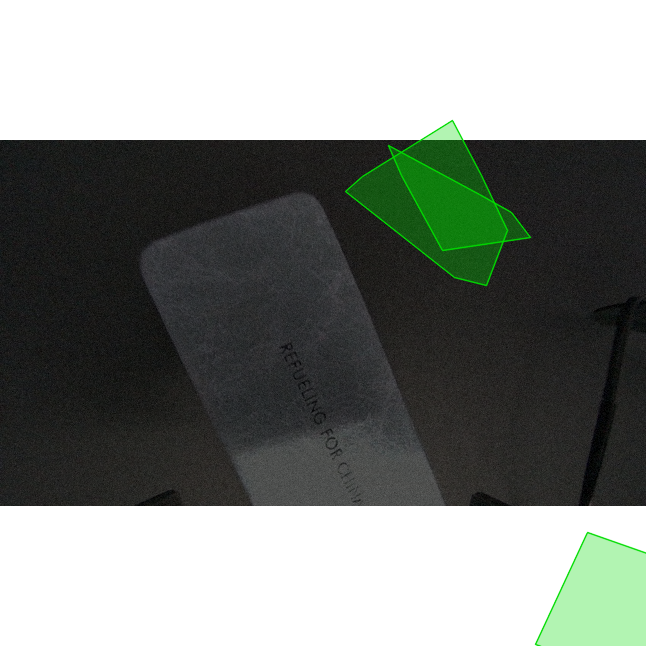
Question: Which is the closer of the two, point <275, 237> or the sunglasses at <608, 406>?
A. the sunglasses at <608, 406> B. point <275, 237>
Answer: B. point <275, 237>

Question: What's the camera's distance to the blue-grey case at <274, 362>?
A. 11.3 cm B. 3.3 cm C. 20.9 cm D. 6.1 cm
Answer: A. 11.3 cm

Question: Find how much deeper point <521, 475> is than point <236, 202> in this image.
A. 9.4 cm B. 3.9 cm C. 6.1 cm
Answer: B. 3.9 cm

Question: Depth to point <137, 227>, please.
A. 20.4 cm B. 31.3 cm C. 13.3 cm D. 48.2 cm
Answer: C. 13.3 cm

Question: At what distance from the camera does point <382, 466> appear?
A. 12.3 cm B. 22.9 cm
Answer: A. 12.3 cm

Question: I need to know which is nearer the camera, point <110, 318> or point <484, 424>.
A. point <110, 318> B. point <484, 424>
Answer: A. point <110, 318>

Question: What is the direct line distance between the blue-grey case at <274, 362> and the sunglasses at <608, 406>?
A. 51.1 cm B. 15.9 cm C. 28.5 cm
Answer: B. 15.9 cm

